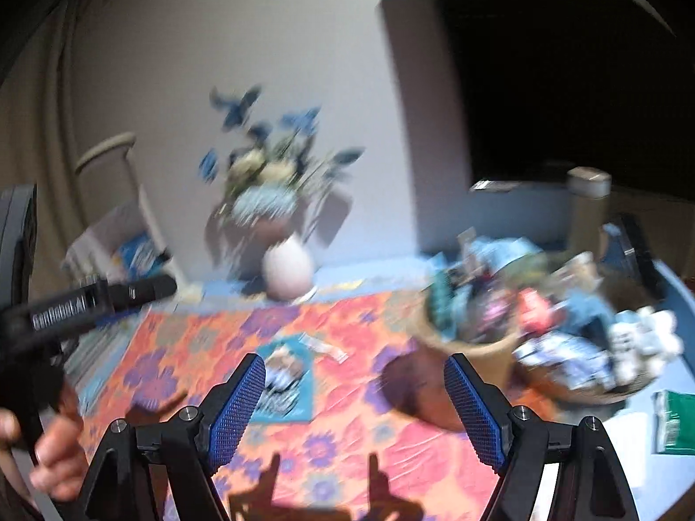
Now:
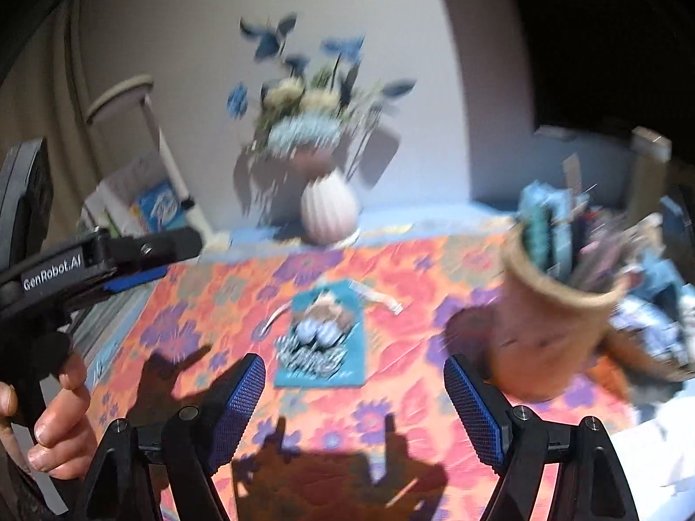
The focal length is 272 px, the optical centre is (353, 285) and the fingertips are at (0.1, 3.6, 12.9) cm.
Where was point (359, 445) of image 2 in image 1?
[309, 469]
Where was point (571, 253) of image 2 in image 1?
[466, 311]
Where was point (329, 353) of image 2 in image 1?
[284, 396]
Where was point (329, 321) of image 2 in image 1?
[283, 369]
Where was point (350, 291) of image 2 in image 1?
[301, 345]
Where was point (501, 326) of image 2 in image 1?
[416, 371]
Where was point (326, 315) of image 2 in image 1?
[280, 364]
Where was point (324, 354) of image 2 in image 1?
[280, 396]
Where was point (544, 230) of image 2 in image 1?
[447, 293]
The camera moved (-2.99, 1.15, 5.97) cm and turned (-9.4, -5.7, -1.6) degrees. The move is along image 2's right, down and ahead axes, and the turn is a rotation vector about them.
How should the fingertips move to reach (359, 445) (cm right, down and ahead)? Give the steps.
In image 1: (309, 469)
Lens distortion: too large to triangulate
Depth by eye ≈ 19.5 cm
Right of the camera ≈ 0.5 cm
Down from the camera ≈ 13.1 cm
Offset = (right, down, depth) - fingertips = (0.5, 13.1, 19.5) - (0.1, 3.6, 12.9) = (0.4, 9.5, 6.6) cm
Between the fingers? no
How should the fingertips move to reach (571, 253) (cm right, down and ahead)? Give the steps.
In image 1: (466, 311)
Lens distortion: too large to triangulate
Depth by eye ≈ 13.1 cm
Right of the camera ≈ 13.9 cm
Down from the camera ≈ -2.0 cm
Offset = (right, down, depth) - fingertips = (13.9, -2.0, 13.1) - (0.1, 3.6, 12.9) = (13.8, -5.6, 0.2) cm
Between the fingers? no
